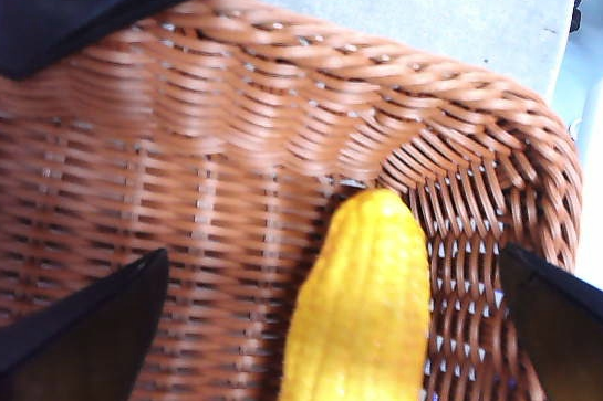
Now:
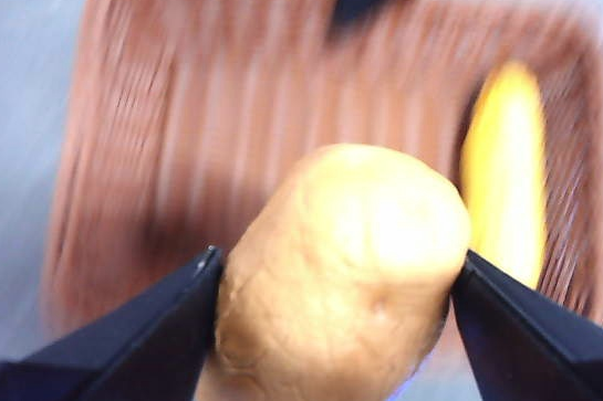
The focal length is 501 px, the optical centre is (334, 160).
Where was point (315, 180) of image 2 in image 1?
moved
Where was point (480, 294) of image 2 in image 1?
on the gripper
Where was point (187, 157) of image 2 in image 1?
out of view
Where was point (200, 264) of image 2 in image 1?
on the gripper
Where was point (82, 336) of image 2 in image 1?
on the gripper
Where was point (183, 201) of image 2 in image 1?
out of view
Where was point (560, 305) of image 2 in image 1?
on the gripper
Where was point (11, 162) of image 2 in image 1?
out of view
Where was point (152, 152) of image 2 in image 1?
out of view
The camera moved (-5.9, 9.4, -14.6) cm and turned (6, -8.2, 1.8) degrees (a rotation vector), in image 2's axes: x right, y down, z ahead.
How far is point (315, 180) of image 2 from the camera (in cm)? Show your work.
Match in image 1: it moved, so can't triangulate
Estimated depth ~ 10.9 cm
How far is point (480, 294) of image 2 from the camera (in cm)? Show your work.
Match in image 1: it moves with the camera, so can't triangulate
Estimated depth ~ 11.4 cm
